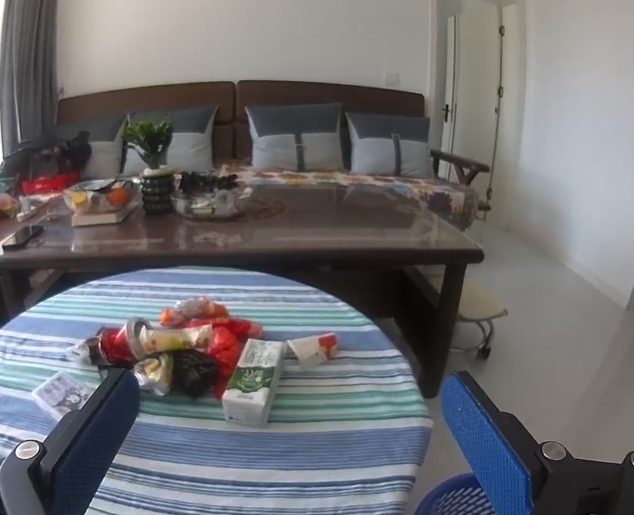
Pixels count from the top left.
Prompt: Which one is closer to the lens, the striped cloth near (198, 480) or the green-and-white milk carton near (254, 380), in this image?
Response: The striped cloth

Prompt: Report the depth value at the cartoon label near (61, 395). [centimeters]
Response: Around 31.2 centimeters

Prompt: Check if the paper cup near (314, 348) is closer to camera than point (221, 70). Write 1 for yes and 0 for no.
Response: 1

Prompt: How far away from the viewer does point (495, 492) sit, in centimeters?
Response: Around 7.4 centimeters

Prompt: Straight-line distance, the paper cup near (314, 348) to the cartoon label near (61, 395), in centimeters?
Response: Around 32.8 centimeters

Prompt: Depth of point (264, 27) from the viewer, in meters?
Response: Around 1.992 meters

